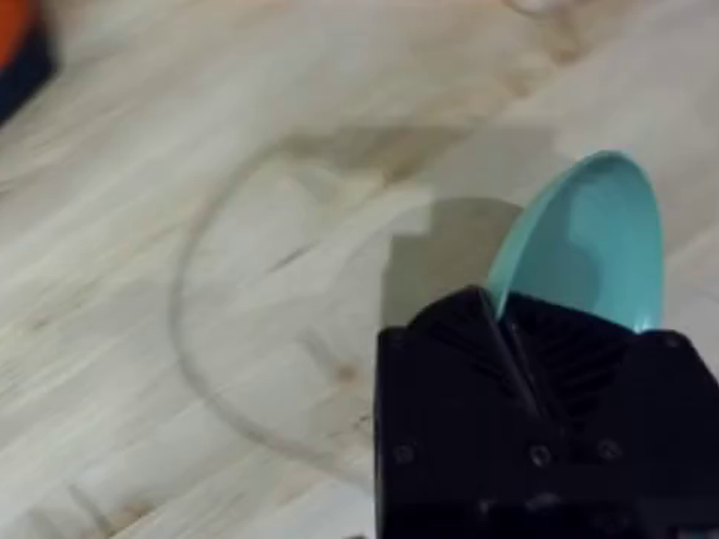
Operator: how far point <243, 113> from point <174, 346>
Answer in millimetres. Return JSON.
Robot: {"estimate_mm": 162}
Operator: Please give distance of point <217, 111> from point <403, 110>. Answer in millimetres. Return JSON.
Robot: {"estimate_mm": 122}
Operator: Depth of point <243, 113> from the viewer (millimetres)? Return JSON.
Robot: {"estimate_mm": 360}
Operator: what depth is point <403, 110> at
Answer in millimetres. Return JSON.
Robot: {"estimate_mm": 358}
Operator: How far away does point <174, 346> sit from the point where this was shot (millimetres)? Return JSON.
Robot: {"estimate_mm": 368}
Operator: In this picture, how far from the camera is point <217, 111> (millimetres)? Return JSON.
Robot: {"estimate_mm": 361}
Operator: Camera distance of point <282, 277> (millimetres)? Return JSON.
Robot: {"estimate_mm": 365}
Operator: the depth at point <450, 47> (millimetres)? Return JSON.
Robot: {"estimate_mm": 355}
